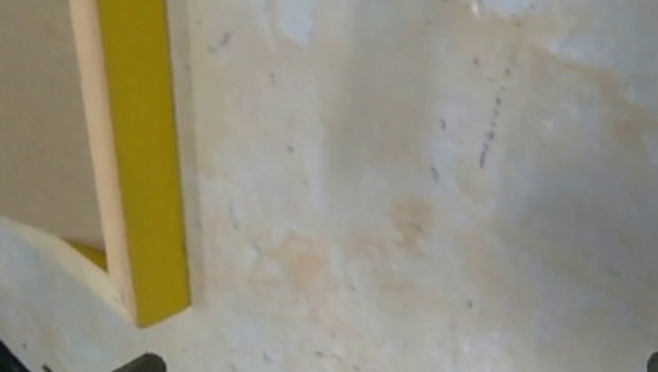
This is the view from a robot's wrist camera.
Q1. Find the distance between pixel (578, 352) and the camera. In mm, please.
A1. 154 millimeters

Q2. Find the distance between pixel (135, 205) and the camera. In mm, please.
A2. 248 millimeters

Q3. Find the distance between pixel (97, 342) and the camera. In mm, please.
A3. 347 millimeters

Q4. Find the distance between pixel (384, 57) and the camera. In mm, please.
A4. 172 millimeters

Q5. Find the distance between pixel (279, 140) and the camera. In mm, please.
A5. 208 millimeters

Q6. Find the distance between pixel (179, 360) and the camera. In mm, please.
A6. 294 millimeters

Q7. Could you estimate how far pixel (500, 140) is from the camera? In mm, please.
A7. 154 millimeters

